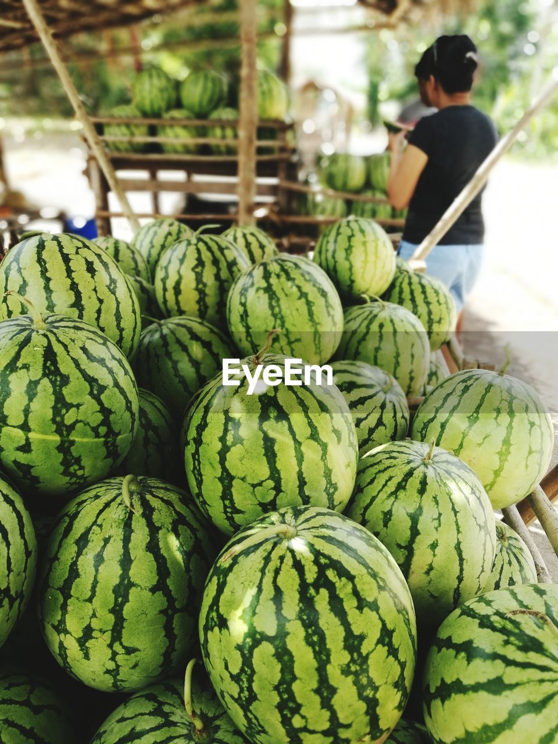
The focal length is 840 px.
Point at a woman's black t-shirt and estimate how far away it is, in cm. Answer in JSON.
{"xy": [449, 172], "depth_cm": 296.1}
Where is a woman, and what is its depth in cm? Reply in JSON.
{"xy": [444, 165], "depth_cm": 295.0}
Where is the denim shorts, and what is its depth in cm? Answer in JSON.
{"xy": [451, 266], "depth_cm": 315.6}
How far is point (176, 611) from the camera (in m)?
1.581
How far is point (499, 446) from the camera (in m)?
1.814
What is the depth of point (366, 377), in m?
1.923
